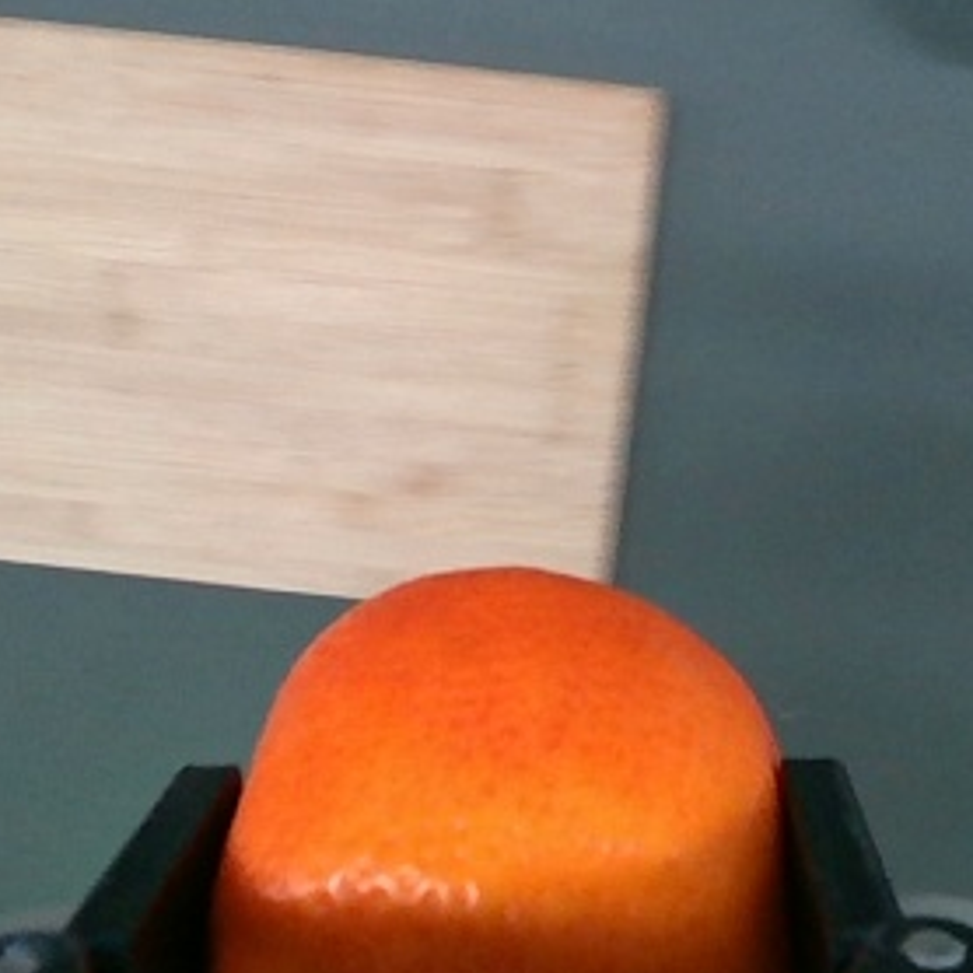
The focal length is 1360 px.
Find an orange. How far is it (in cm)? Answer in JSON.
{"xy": [498, 862], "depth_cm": 12.6}
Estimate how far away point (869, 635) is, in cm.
62.8
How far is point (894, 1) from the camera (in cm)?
52.6
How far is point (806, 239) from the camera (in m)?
0.561
